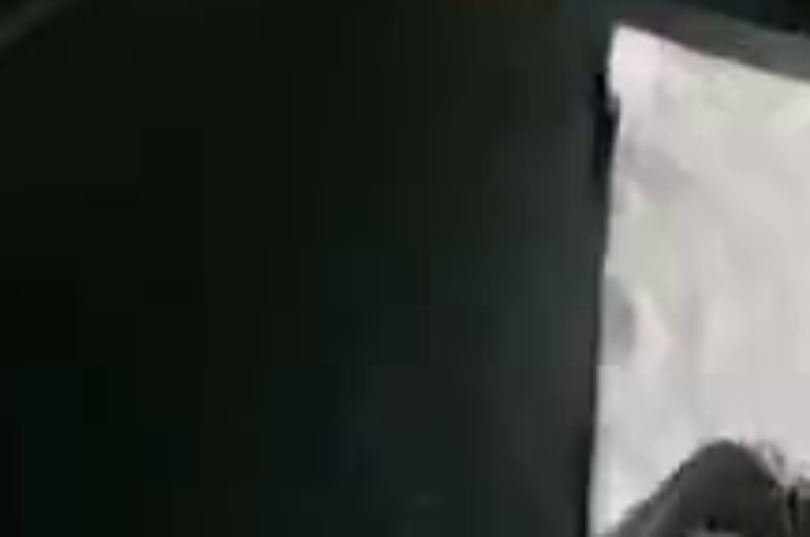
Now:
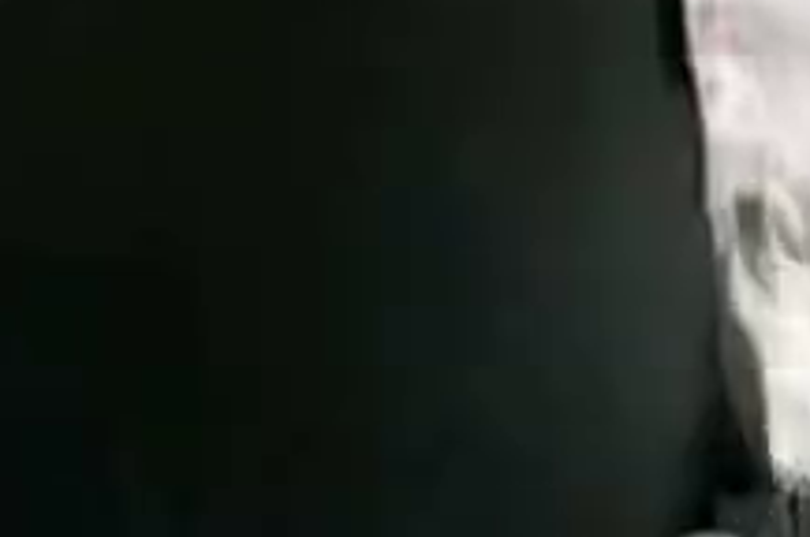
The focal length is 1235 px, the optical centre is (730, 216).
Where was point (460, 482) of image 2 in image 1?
out of view
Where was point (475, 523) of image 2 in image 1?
out of view
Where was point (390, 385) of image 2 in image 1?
out of view
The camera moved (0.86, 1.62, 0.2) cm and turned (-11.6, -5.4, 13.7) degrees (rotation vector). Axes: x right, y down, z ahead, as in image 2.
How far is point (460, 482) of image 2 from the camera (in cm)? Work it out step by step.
Match in image 1: out of view, so can't triangulate
Depth by eye ≈ 26.6 cm
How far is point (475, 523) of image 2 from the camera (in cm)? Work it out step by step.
Match in image 1: out of view, so can't triangulate
Depth by eye ≈ 25.7 cm
